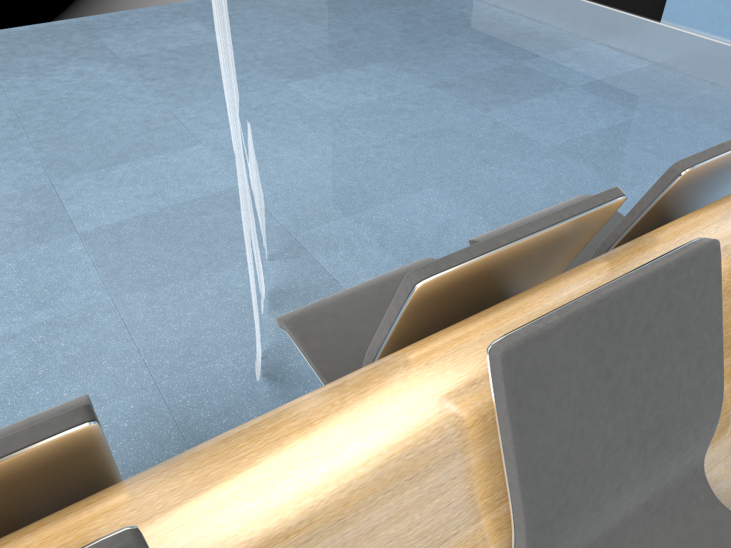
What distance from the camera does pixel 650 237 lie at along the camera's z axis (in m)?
1.25

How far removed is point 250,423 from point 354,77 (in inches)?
134

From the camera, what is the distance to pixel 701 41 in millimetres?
3916

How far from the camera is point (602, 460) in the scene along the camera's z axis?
99cm

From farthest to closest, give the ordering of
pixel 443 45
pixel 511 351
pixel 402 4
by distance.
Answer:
1. pixel 402 4
2. pixel 443 45
3. pixel 511 351

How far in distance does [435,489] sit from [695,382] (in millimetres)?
510

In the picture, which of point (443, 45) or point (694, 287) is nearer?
point (694, 287)

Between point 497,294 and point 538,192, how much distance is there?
1777 millimetres

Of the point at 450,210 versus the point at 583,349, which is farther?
the point at 450,210

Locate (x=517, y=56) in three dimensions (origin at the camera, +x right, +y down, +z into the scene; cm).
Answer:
(104, -149, 431)

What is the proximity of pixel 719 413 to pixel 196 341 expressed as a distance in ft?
5.08

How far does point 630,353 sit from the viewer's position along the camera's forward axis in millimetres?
978

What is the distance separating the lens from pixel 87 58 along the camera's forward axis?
4.23 metres

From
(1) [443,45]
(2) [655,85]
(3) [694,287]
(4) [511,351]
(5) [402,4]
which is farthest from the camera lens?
(5) [402,4]

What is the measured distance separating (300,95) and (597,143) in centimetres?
171

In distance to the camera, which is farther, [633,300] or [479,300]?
[479,300]

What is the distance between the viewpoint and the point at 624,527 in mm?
1135

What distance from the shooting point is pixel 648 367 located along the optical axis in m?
1.01

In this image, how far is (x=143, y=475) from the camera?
825 mm

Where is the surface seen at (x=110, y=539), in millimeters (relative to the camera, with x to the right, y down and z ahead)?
(-255, 265, 633)

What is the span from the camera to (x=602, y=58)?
4.29 metres

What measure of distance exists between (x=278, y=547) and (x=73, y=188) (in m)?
2.54

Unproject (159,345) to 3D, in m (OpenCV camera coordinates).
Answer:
(-0.68, 0.24, 2.10)
